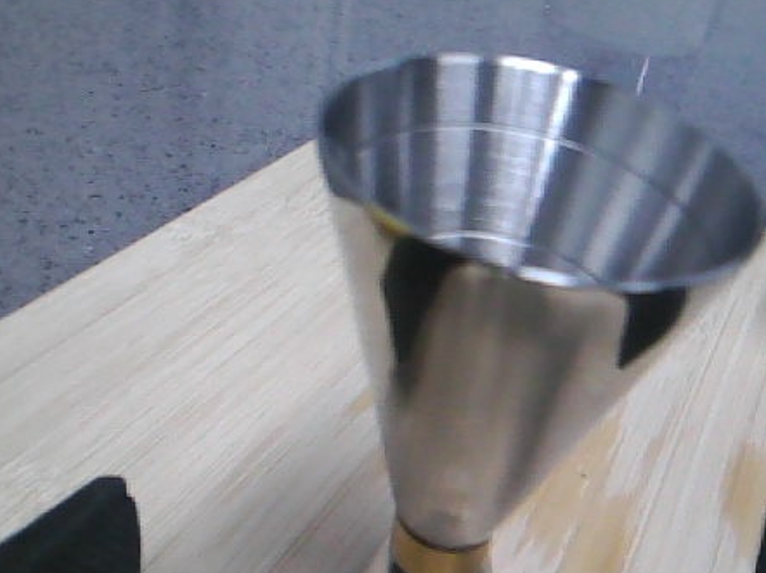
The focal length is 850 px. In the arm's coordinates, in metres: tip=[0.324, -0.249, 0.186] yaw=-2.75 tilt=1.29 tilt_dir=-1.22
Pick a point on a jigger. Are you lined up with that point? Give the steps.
Jigger: at (534, 222)
Going straight down, the gripper lands at: (453, 544)
Gap right in the picture ≈ 0.003 m
Gap up in the picture ≈ 0.021 m
Picture right, in the arm's axes = (cos(yaw), sin(yaw)) = (cos(-2.75), sin(-2.75)) = (-0.924, -0.382)
Picture up, in the arm's axes = (-sin(yaw), cos(yaw)) = (0.382, -0.924)
Move = gap right × picture right + gap up × picture up = 0.003 × (-0.924, -0.382) + 0.021 × (0.382, -0.924) = (0.005, -0.021) m
Target = tip + move = (0.324, -0.249) + (0.005, -0.021) = (0.329, -0.270) m
Length of the move = √(0.005² + (-0.021)²) = 0.022 m
Lined up (within 0.02 m)? 0.022 ≥ 0.02, so no
